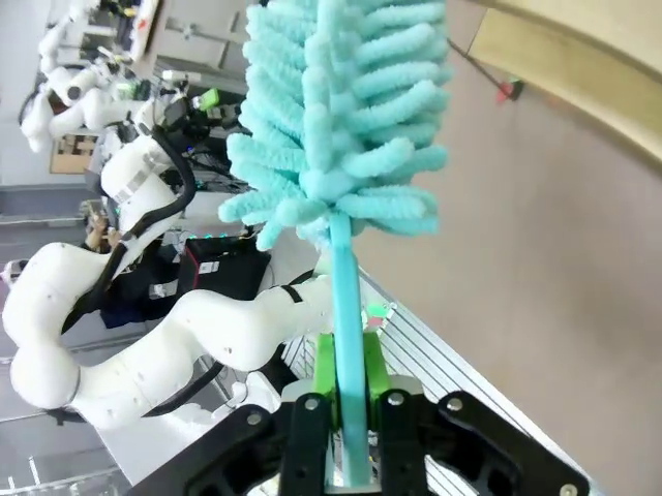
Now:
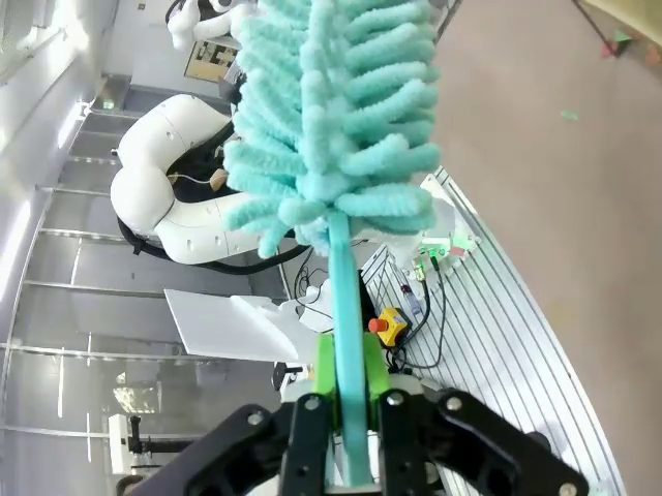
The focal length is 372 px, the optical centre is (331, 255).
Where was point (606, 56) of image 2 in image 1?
[502, 101]
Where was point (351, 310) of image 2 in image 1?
moved
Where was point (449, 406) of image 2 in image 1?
on the gripper
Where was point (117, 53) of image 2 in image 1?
out of view
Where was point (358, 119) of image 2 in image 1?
moved
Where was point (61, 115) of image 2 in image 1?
out of view
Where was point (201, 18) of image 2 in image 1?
[54, 114]
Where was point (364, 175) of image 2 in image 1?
moved
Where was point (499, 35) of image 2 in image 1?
hidden
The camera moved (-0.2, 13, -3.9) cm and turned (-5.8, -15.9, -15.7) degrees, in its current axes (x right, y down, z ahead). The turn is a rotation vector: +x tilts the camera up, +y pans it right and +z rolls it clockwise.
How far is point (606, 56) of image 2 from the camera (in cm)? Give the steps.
Same point in image 1: (502, 101)
Lens distortion: too large to triangulate
Depth by eye: about 39.0 cm
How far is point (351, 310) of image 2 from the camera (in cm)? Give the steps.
Same point in image 1: it moved, so can't triangulate
Depth by eye: about 13.1 cm
